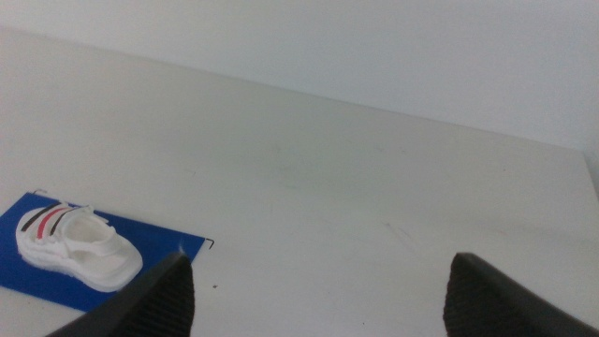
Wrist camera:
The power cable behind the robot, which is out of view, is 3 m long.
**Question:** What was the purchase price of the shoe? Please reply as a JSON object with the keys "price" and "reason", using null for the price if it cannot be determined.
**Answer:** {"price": null, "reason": "The price cannot be determined from the photograph."}

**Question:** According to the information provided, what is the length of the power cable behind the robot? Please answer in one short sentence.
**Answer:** The power cable is 3 m long.

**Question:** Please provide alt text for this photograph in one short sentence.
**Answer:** A white shoe with stripes rests on a blue mat at the left of a pale surface.

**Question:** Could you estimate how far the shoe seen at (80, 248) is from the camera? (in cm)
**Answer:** The depth is 35.2 cm.

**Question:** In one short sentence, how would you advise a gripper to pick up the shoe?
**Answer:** It should grasp the shoe gently by its sides and lift it slowly.

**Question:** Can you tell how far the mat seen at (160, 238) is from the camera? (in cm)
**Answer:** I'd estimate 40.9 cm.

